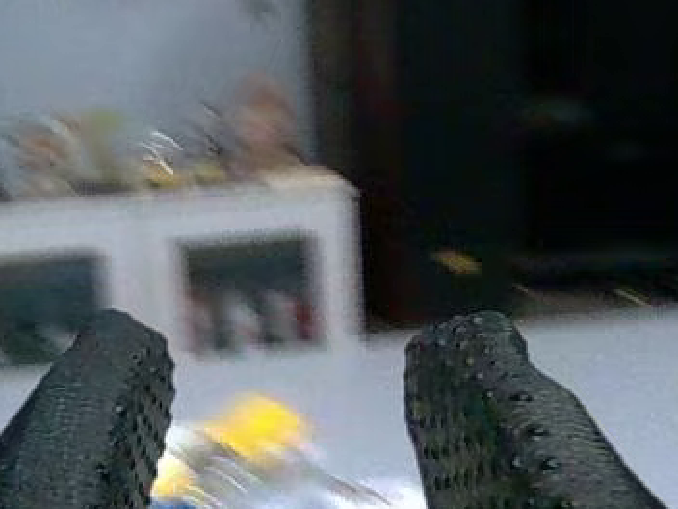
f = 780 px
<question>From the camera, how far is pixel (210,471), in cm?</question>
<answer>51.0</answer>
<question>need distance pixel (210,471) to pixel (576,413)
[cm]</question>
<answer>46.4</answer>
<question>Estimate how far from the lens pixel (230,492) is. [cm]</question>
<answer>47.4</answer>
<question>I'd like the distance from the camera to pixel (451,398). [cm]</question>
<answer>9.2</answer>
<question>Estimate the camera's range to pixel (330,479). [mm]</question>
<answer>564</answer>
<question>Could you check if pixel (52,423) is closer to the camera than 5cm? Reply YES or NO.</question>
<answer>NO</answer>
